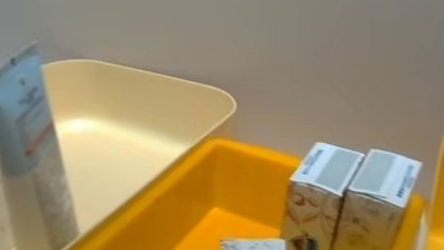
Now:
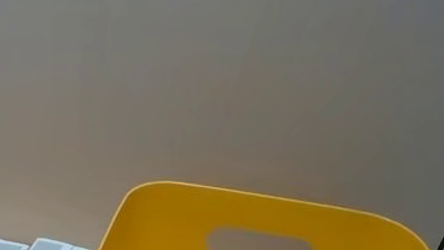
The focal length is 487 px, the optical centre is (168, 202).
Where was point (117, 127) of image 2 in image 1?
[427, 65]
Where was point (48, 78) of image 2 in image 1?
[367, 18]
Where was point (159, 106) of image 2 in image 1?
out of view
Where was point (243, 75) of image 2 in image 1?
out of view
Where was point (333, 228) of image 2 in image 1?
out of view
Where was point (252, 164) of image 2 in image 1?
out of view
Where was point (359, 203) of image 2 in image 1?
out of view
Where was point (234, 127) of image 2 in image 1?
out of view
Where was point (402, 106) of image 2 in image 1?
out of view
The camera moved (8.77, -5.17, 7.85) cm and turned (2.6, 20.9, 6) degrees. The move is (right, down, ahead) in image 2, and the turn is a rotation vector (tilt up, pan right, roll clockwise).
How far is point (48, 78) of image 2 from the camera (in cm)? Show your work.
In image 1: (367, 18)
Lens distortion: small
Corrected for the turn = (367, 18) rotated by (-2.6, -20.9, -6) degrees = (161, 45)
Shift in x = 161 − 48 = 113 px
Pixels from centre = 161 − 168 = -7 px
Depth = (focal length × move right − pixels from centre × move ahead) / shift = (487 × 8.77 − (-7) × 7.85) / 113 = (4270.99 − (-54.95)) / 113 = 4325.94 / 113 = 38.3 cm
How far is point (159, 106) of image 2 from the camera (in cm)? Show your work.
In image 1: out of view, so can't triangulate
Estimated depth ≈ 37.2 cm
